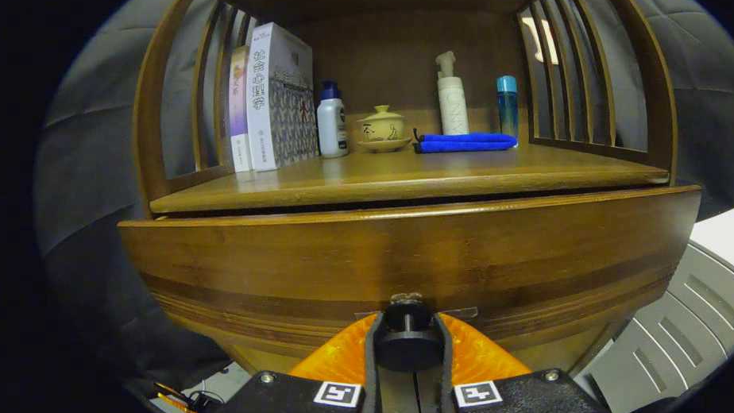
[INFO] the spot at column 362, row 27 camera range: 419 millimeters
[INFO] depth at the spot at column 379, row 251: 137 millimeters
[INFO] viewer distance to the spot at column 254, row 39: 267 millimeters
[INFO] viewer distance to the spot at column 307, row 73: 408 millimeters
[INFO] additional distance the spot at column 204, row 268 beyond the spot at column 585, row 188: 27 millimeters
[INFO] estimated depth of the spot at column 354, row 333: 117 millimeters
[INFO] d(the spot at column 254, row 39, the spot at column 379, row 251): 369 millimeters
